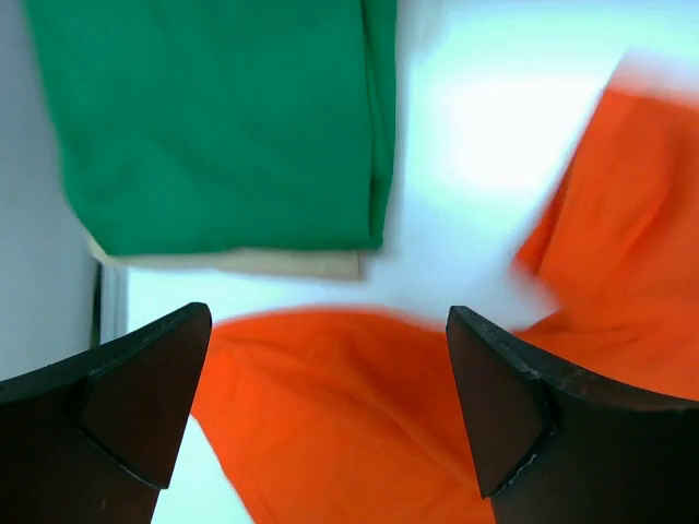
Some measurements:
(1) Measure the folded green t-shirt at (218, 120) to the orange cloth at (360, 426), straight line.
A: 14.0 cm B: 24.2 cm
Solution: B
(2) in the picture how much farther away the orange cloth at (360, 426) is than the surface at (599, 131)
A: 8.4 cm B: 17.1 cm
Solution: A
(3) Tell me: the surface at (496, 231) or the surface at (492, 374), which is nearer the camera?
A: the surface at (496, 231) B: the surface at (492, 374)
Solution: B
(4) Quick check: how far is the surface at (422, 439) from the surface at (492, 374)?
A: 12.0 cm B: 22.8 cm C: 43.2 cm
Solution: B
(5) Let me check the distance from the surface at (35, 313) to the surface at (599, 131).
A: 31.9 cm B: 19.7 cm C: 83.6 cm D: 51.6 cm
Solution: D
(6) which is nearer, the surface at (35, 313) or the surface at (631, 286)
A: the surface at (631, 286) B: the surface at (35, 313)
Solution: A
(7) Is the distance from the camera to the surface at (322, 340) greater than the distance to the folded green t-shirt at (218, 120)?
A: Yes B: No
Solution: A
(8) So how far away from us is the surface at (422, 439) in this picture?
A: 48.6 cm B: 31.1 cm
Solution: B
